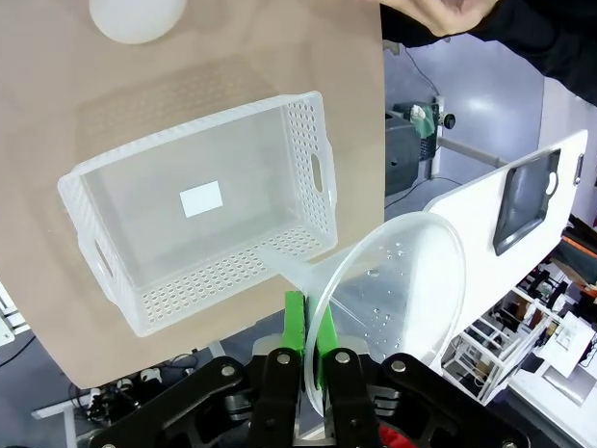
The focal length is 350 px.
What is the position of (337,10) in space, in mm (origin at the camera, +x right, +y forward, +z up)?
(53, 407, 289)

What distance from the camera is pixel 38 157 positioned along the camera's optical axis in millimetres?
302

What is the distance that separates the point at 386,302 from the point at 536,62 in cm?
39.9

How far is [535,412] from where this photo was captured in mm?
3401

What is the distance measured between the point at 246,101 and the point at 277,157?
8.8cm

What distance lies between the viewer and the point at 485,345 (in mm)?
2928

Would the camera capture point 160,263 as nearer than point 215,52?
No

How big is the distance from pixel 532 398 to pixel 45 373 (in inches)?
204.22

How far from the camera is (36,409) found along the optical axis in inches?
52.87

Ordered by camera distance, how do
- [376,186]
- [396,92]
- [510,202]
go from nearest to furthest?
1. [376,186]
2. [510,202]
3. [396,92]

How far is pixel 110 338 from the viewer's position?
433 millimetres

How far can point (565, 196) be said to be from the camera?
1268 millimetres

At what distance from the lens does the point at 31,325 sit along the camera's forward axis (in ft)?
1.172

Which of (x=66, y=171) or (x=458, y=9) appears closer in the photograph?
(x=458, y=9)

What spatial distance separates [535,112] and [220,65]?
3361mm

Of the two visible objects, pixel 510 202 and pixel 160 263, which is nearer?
pixel 160 263

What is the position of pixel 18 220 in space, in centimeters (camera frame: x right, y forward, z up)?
(-32.4, 31.1, 0.5)

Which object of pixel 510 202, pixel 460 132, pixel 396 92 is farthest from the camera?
pixel 460 132

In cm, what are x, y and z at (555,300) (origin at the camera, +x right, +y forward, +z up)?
(293.6, 315.2, -86.2)

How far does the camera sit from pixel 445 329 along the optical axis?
16.9cm

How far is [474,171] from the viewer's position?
2276 millimetres

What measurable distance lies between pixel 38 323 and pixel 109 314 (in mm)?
106

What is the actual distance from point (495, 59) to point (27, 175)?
2737 millimetres
